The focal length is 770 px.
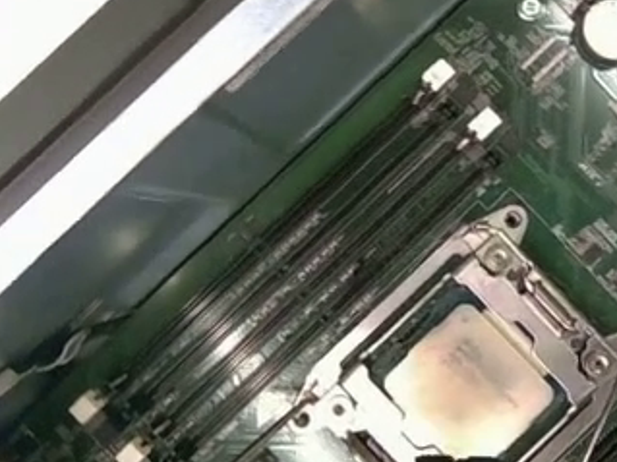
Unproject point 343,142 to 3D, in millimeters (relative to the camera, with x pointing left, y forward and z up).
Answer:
(-12, 249, 29)

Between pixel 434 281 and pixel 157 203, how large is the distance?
0.326ft

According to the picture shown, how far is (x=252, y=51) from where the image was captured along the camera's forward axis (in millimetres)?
103

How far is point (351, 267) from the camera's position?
9.80 inches

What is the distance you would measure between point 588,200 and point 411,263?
0.203 ft

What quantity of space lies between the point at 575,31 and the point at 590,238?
0.07m

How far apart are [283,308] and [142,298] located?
0.149 ft

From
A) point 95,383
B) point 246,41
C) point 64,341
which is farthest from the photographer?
point 95,383

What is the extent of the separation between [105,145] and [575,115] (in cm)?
17.9

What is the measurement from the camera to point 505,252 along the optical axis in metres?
0.24

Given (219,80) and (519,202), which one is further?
(519,202)

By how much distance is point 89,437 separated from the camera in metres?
0.26

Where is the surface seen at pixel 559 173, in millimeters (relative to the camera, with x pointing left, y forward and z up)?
(-82, 242, 19)

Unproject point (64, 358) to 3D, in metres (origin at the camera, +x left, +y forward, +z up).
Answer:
(0.072, 0.242, -0.038)

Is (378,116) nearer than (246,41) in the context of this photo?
No

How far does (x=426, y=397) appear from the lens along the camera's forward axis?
0.24 metres

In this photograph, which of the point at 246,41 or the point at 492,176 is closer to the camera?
the point at 246,41

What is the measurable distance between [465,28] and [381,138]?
4.6 cm

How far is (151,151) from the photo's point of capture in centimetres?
10.6

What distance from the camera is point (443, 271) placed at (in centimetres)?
24.5

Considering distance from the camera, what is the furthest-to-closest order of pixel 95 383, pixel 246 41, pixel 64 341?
pixel 95 383
pixel 64 341
pixel 246 41

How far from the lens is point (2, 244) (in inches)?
4.22

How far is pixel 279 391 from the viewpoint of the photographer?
0.25 meters
